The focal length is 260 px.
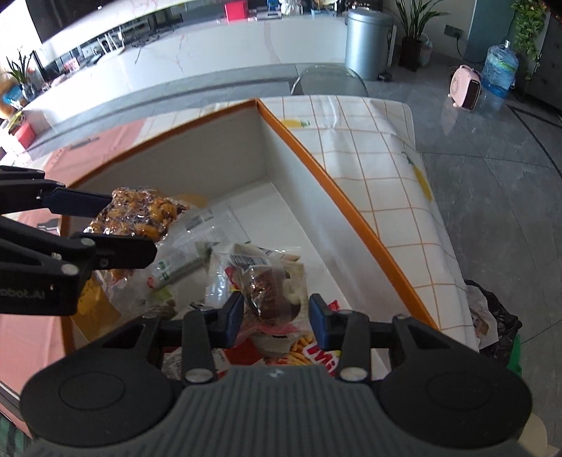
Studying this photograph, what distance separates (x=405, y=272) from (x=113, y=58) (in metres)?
1.853

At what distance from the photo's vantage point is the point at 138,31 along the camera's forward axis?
1174 mm

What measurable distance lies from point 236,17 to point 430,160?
4.411 ft

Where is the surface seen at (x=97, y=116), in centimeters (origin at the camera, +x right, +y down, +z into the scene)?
(-117.7, -78.3, 129.3)

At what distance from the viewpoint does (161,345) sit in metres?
0.078

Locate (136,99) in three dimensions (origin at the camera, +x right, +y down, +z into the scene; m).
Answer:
(-0.890, -0.862, 1.317)

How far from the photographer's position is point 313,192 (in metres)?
0.203

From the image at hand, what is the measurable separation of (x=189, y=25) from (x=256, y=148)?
67.07 inches

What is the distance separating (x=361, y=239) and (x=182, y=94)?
4.880 feet

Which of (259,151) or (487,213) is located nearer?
(259,151)

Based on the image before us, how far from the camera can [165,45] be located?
114.9 centimetres

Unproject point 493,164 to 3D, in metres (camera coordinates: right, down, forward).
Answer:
(0.991, -0.332, 0.873)

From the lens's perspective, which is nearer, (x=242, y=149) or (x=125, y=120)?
(x=242, y=149)

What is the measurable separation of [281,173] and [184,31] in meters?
1.588

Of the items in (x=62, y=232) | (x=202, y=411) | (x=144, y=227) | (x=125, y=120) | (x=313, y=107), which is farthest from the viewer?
(x=125, y=120)

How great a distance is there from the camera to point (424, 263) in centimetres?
24.7

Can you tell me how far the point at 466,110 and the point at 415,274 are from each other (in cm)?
146.5

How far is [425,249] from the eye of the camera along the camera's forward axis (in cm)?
25.5

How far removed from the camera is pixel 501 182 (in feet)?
2.681

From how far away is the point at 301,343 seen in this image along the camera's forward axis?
0.178 meters

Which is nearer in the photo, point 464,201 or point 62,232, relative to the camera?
point 62,232

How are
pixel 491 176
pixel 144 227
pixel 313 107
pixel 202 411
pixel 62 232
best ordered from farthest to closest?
pixel 491 176
pixel 313 107
pixel 62 232
pixel 144 227
pixel 202 411

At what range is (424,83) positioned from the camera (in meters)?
1.220
